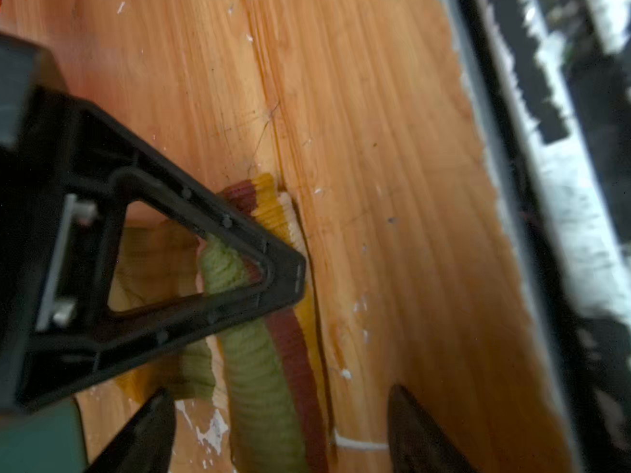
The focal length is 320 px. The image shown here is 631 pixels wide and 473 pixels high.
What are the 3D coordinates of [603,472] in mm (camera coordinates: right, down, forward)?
(63, 48, 83)

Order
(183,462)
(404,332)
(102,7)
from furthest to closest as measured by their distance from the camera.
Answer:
1. (102,7)
2. (183,462)
3. (404,332)

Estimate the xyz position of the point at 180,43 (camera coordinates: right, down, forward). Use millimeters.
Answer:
(-72, -96, 159)

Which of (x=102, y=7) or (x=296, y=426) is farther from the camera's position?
(x=102, y=7)

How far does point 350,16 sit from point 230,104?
0.06 m

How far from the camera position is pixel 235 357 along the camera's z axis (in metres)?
0.11

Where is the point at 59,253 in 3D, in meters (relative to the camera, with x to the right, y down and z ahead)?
(-0.057, 0.004, 0.065)

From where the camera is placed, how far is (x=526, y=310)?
0.278 feet

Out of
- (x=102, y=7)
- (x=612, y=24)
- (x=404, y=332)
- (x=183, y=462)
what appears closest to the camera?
(x=612, y=24)

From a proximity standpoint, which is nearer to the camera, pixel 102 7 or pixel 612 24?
pixel 612 24

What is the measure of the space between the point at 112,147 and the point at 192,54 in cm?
10.4

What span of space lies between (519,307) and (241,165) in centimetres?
10.7

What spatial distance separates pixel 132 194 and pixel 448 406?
0.11 meters

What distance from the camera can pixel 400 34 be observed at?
95 millimetres

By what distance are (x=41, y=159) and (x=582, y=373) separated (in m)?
0.13

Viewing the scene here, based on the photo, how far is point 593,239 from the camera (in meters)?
0.08

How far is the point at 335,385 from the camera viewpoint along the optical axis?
12.0 cm

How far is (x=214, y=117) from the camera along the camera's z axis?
148 millimetres

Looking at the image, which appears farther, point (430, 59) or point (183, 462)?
point (183, 462)

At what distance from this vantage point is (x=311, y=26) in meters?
0.11

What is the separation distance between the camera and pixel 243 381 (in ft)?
0.35

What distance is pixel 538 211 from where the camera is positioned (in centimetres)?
8.5
